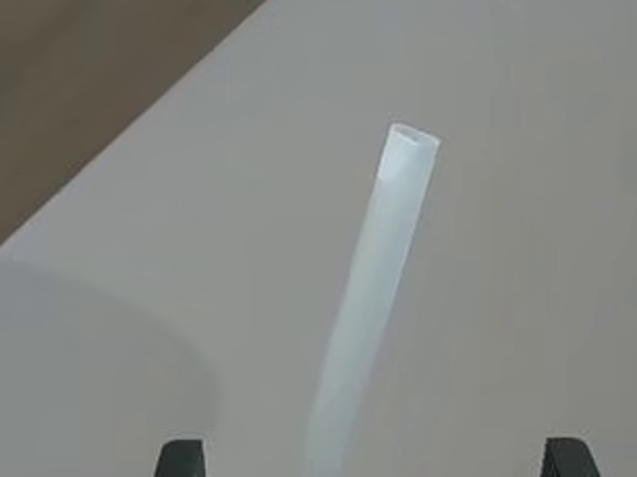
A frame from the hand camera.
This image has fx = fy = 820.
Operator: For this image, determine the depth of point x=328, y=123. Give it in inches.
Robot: 29.1
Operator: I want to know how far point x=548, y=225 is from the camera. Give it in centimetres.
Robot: 69.5
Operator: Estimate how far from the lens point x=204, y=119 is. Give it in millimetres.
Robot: 753
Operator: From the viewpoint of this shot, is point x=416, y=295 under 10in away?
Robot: No.
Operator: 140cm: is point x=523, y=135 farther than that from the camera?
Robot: No.
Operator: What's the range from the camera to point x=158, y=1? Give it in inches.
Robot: 25.1
